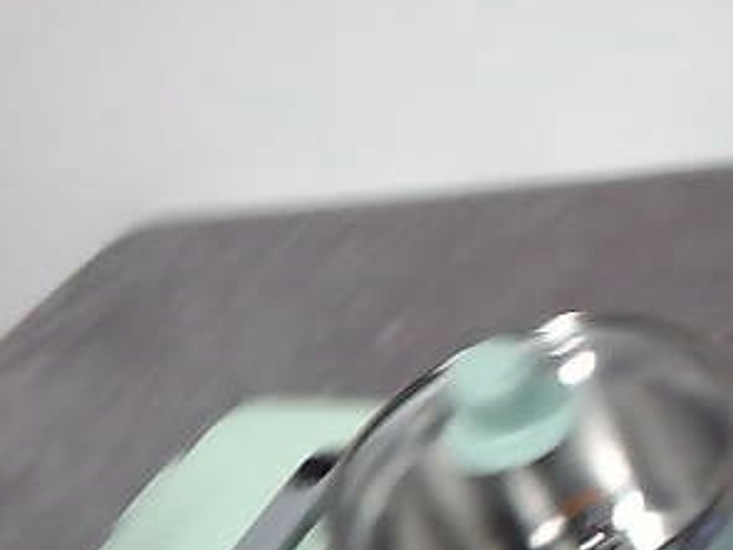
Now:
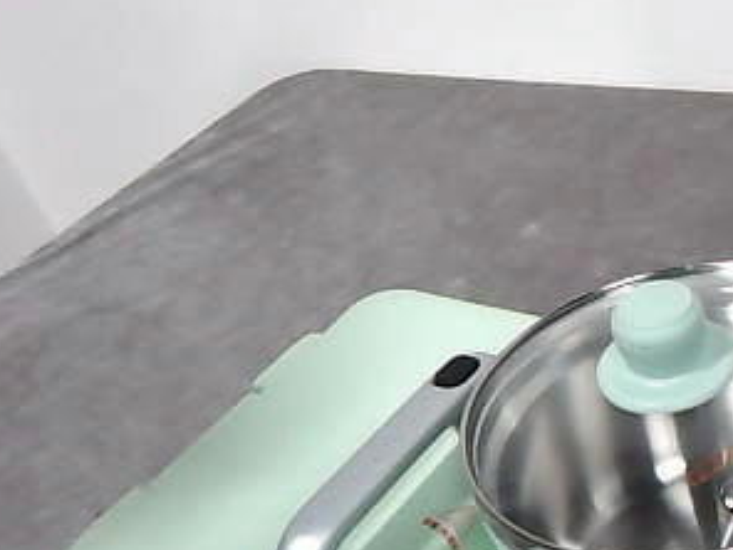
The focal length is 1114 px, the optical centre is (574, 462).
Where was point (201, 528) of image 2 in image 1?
out of view
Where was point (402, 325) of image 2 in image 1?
[260, 436]
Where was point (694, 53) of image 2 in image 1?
[525, 144]
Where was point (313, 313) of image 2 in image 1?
[179, 445]
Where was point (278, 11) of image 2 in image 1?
[115, 164]
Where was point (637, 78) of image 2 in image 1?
[476, 176]
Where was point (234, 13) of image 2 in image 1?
[71, 173]
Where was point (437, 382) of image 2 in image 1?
[296, 482]
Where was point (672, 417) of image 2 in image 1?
[533, 475]
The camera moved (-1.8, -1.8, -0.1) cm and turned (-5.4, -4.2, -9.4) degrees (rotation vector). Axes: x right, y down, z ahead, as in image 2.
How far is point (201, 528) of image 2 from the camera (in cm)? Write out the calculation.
In image 1: out of view, so can't triangulate
Estimated depth: about 48.6 cm
